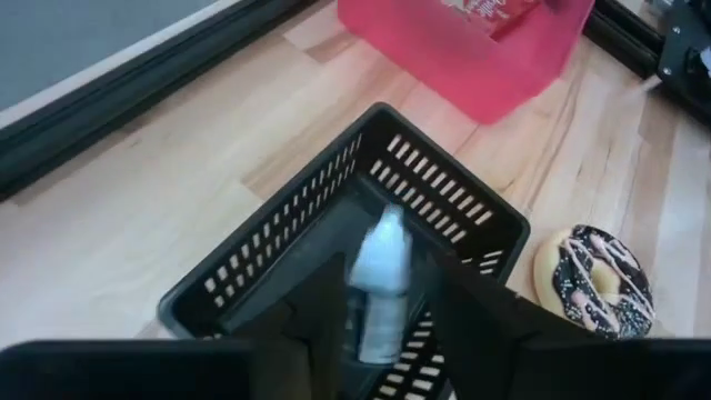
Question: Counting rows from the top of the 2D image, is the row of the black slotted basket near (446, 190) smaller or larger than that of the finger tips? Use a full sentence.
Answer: The row number is smaller for the black slotted basket near (446, 190).

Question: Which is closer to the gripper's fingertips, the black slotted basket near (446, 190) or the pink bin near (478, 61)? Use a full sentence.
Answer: Considering the black slotted basket and the pink bin, the one nearest the gripper tips turns out to be the black slotted basket.

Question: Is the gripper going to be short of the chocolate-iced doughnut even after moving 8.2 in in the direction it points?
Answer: No

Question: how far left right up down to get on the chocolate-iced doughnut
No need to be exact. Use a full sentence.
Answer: Centering the claw on the chocolate-iced doughnut means moving it 6 in right and 3 in down.

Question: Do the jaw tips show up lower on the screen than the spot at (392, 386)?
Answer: No.

